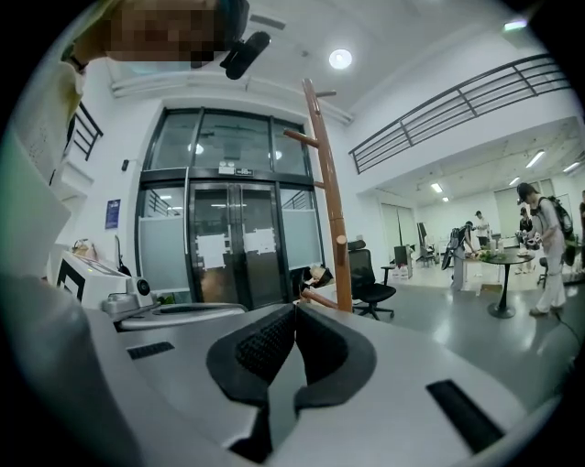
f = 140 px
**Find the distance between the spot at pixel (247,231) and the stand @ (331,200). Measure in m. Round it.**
2.45 m or so.

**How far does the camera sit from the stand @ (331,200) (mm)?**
The stand @ (331,200) sits about 284 mm away.

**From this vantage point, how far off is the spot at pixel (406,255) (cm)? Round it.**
I'd say 378 cm.

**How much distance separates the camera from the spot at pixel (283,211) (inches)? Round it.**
Around 116 in.

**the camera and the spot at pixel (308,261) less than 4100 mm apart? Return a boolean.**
true

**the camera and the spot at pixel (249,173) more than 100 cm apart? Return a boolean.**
true

